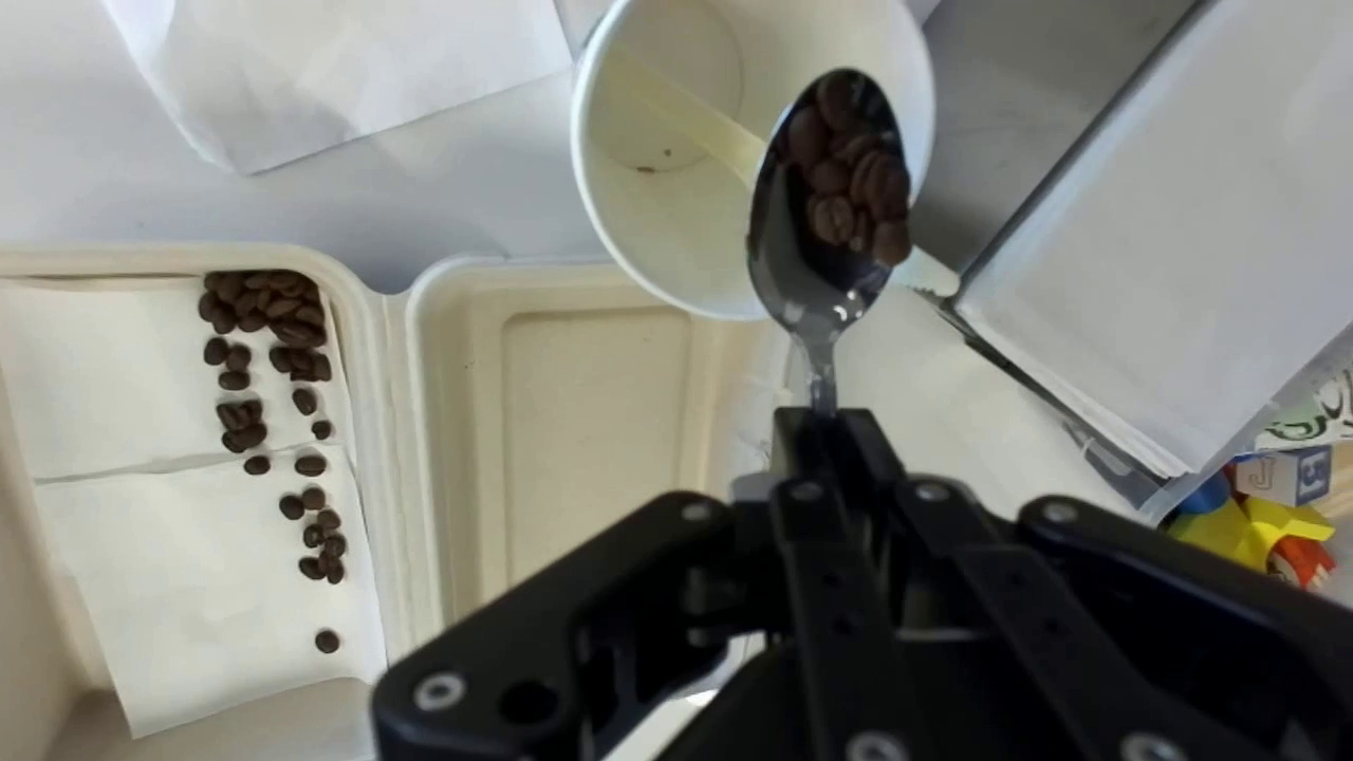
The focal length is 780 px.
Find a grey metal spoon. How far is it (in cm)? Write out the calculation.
Location: (829, 241)
Opposite edges: (829, 72), (829, 415)
Size in the image = 415 − 72 = 343 px
True size ≈ 6.9 cm
Distance from the camera = focal length × true size ÷ size in the image = 780 × 6.9 ÷ 343 = 15.7 cm
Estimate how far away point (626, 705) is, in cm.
10.7
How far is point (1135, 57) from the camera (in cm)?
20.6
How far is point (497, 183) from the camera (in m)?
0.284
